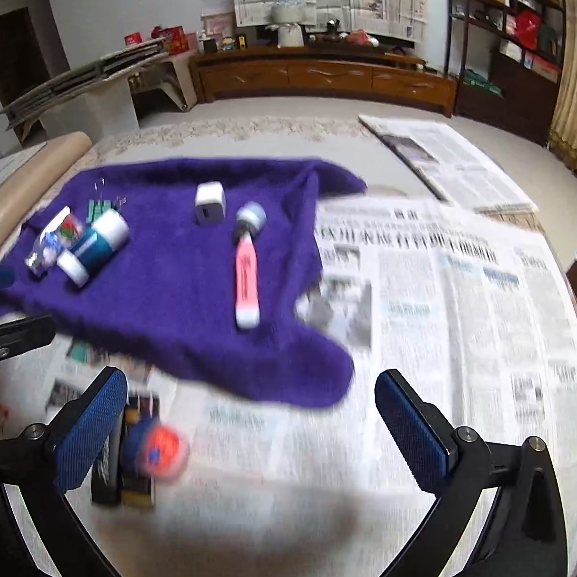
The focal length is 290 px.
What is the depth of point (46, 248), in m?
0.258
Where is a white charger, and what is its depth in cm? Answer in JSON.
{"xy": [209, 204], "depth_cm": 25.6}
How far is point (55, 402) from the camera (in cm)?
18.1
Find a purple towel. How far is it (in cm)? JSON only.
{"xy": [175, 304], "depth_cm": 22.0}
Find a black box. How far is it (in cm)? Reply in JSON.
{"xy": [139, 488], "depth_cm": 13.5}
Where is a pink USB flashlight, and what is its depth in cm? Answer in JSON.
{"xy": [246, 280], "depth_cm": 21.1}
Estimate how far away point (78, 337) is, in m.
0.207
